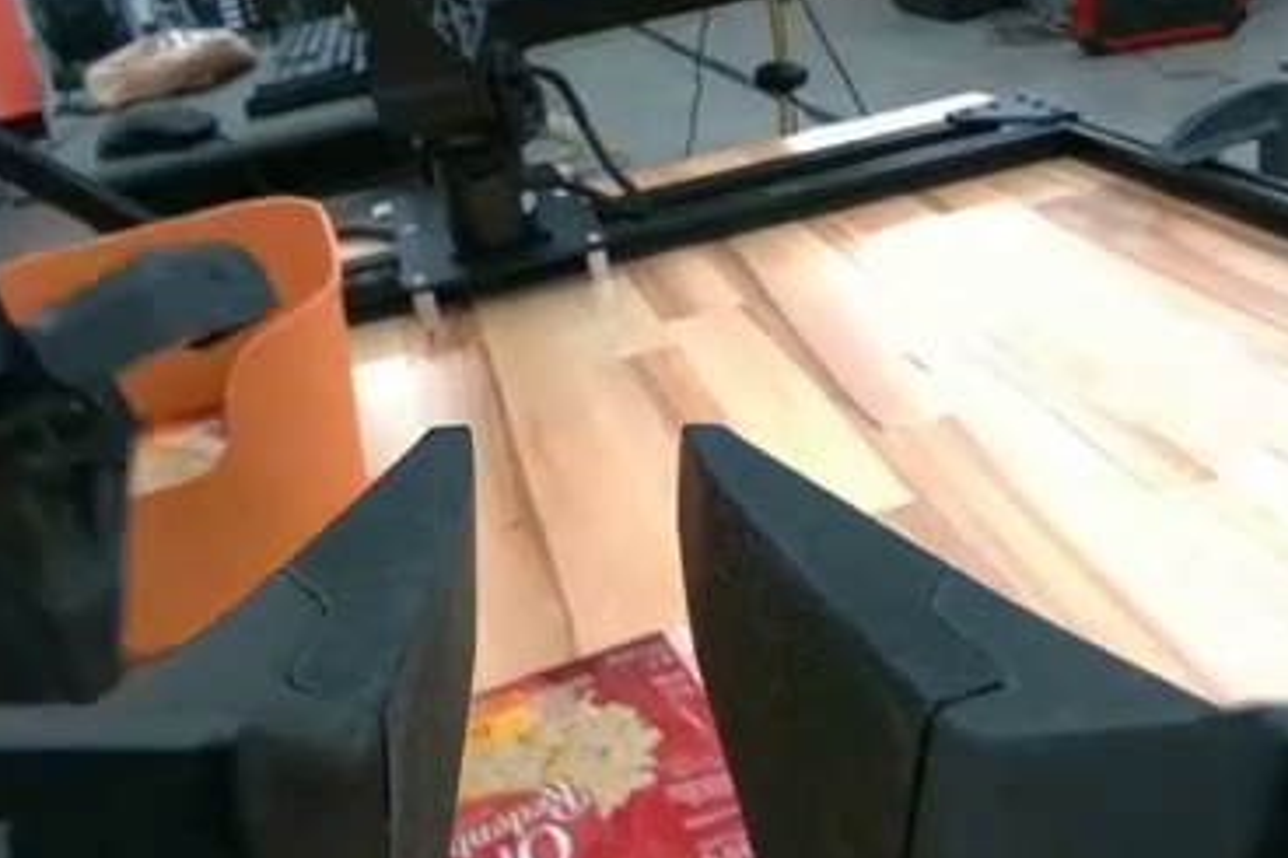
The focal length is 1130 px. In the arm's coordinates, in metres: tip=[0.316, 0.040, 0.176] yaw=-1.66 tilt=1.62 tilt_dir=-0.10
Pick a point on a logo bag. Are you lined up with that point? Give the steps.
Logo bag: at (579, 779)
Going straight down, the gripper lands: below the image
Offset right in the image ≈ -0.019 m
Offset up in the image ≈ 0.164 m
Image right, in the arm's axes = (cos(yaw), sin(yaw)) = (cos(-1.66), sin(-1.66)) = (-0.089, -0.996)
Image up, in the arm's axes = (-sin(yaw), cos(yaw)) = (0.996, -0.089)
Move = offset right × image right + offset up × image up = -0.019 × (-0.089, -0.996) + 0.164 × (0.996, -0.089) = (0.165, 0.004) m
Target = tip + move = (0.316, 0.040) + (0.165, 0.004) = (0.481, 0.044) m
Distance to move = √(0.165² + 0.004²) = 0.165 m
Lined up (within 0.02 m)? 0.165 ≥ 0.02, so no
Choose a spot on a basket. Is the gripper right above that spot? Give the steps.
Basket: at (239, 418)
Going straight down, the gripper lands: below the image
Offset right in the image ≈ -0.112 m
Offset up in the image ≈ 0.250 m
Image right, in the arm's axes = (cos(yaw), sin(yaw)) = (cos(-1.66), sin(-1.66)) = (-0.089, -0.996)
Image up, in the arm's axes = (-sin(yaw), cos(yaw)) = (0.996, -0.089)
Move = offset right × image right + offset up × image up = -0.112 × (-0.089, -0.996) + 0.250 × (0.996, -0.089) = (0.259, 0.089) m
Target = tip + move = (0.316, 0.040) + (0.259, 0.089) = (0.575, 0.129) m
Distance to move = √(0.259² + 0.089²) = 0.274 m
Lined up (within 0.02 m)? 0.274 ≥ 0.02, so no
